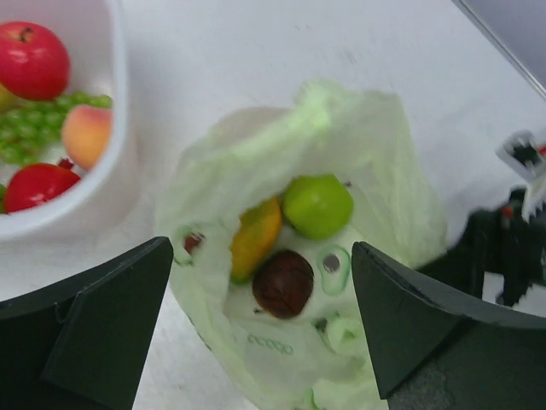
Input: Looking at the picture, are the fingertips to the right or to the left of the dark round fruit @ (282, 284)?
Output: left
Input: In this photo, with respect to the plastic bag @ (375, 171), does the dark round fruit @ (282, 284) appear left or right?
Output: left
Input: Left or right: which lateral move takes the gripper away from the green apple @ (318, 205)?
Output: left
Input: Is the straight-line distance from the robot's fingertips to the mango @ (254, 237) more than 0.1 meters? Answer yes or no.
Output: yes
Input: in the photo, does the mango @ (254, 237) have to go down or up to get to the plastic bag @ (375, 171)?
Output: up
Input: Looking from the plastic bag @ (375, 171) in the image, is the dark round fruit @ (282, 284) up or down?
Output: down
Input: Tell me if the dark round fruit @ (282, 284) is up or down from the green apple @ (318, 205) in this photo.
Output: down
